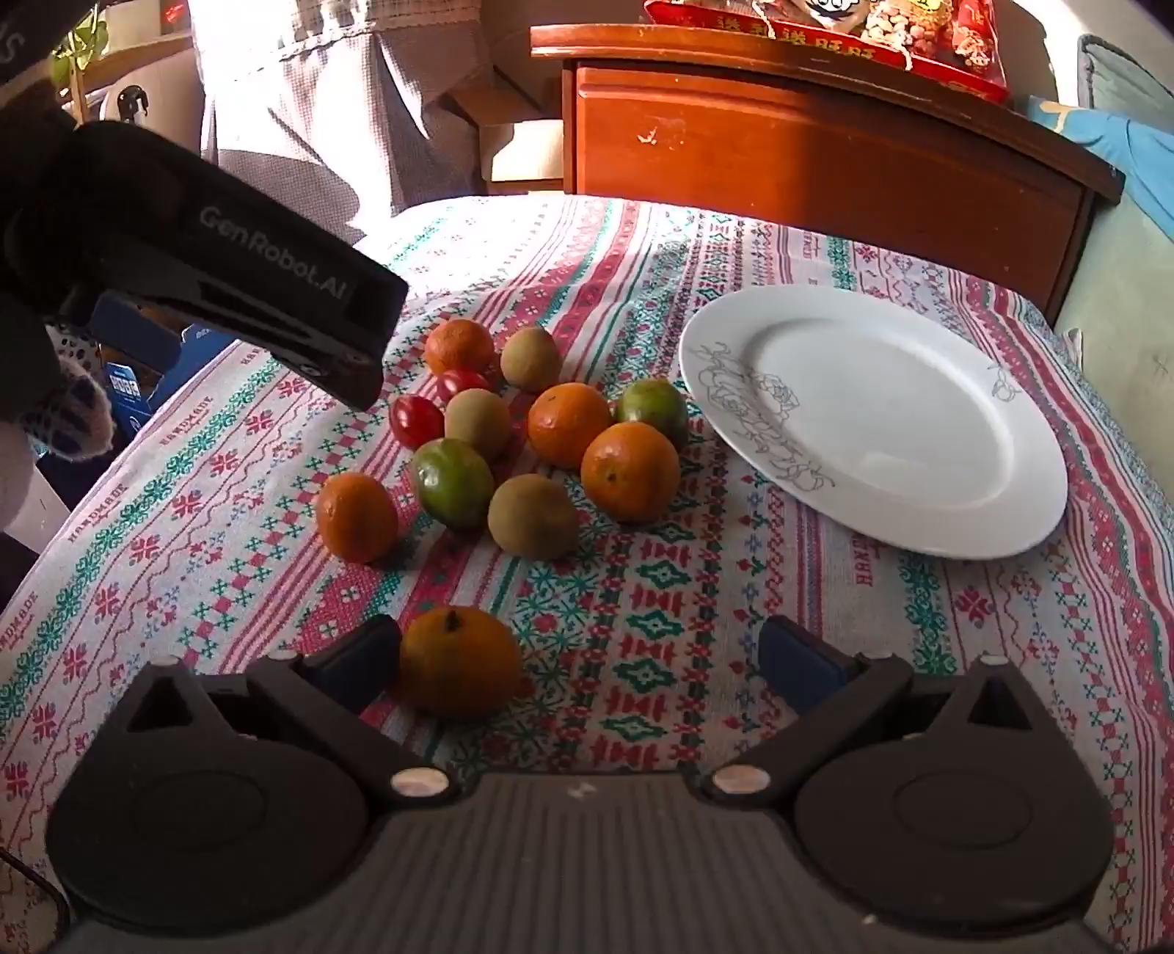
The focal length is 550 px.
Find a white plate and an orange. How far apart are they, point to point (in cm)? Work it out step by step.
White plate: at (862, 405), depth ≈ 23.0 cm
Orange: at (629, 472), depth ≈ 17.1 cm
Offset in the image plane ≈ 12.2 cm
Depth offset = 23.0 - 17.1 = 5.9 cm
Total distance = sqrt(offset in the image plane^2 + depth offset^2) = sqrt(12.2^2 + 5.9^2) = 13.6 cm
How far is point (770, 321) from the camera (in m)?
0.272
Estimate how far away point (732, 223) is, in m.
0.368
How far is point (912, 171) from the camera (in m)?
0.305
